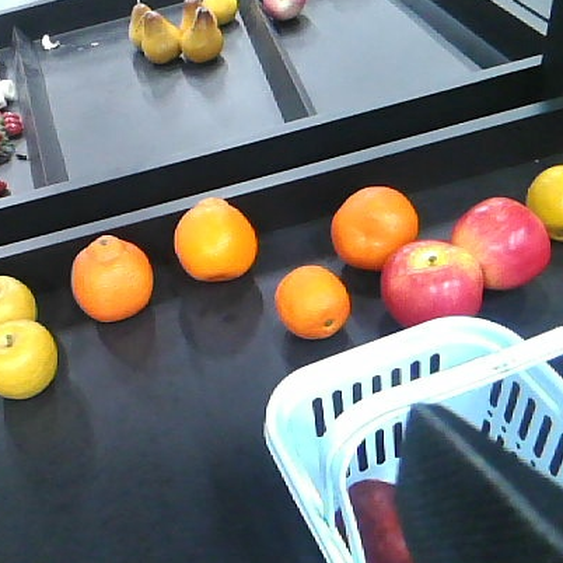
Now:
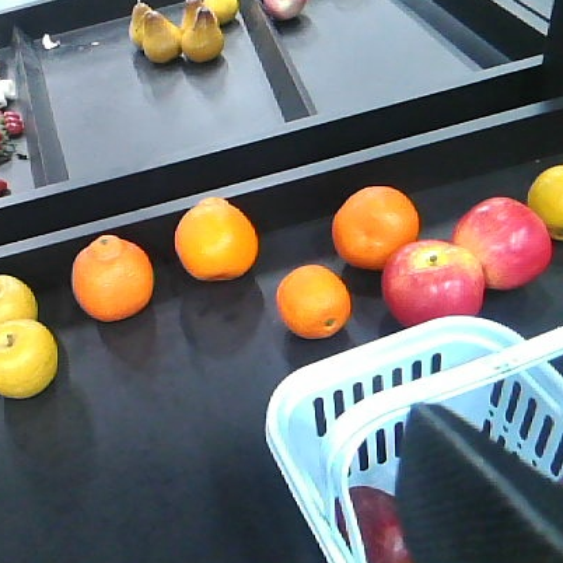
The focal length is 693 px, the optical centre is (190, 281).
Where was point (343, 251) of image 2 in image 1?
[342, 251]
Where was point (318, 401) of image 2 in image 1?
[317, 401]
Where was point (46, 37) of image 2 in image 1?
[46, 37]
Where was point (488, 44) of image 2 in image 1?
[487, 44]
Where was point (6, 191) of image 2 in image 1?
[5, 191]
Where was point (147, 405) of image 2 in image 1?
[147, 405]
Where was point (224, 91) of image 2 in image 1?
[224, 92]
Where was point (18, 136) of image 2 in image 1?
[18, 137]
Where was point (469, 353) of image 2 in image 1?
[468, 353]
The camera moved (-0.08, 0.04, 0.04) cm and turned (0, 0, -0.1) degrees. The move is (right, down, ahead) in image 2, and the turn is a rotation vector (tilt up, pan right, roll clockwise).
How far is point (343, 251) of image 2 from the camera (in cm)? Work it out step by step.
Match in image 1: (342, 251)
Lens distortion: small
With the camera's turn undone = (342, 251) rotated by (0, 0, 0.1) degrees = (342, 251)
Parallax in x = 342 - 343 = -1 px, too small to triangulate
Depth by eye: about 75.7 cm
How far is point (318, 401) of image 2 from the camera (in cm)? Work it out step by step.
Match in image 1: (317, 401)
Lens distortion: small
With the camera's turn undone = (317, 401) rotated by (0, 0, 0.1) degrees = (317, 401)
Parallax in x = 317 - 318 = -1 px, too small to triangulate
Depth by eye: about 52.7 cm
